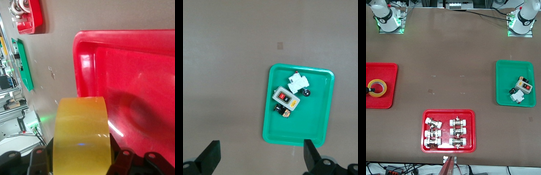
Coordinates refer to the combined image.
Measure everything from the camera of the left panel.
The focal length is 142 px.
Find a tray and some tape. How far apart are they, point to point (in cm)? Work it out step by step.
Tray: pixel (152, 91), depth ≈ 15.4 cm
Tape: pixel (81, 138), depth ≈ 12.3 cm
Gap across the image ≈ 8.5 cm
Depth gap = 15.4 − 12.3 = 3.1 cm
Distance = √(gap across the image² + depth gap²) = √(8.5² + 3.1²) = 9.0 cm
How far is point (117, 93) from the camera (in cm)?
20.7
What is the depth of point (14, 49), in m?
0.88
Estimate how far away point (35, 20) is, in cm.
37.1
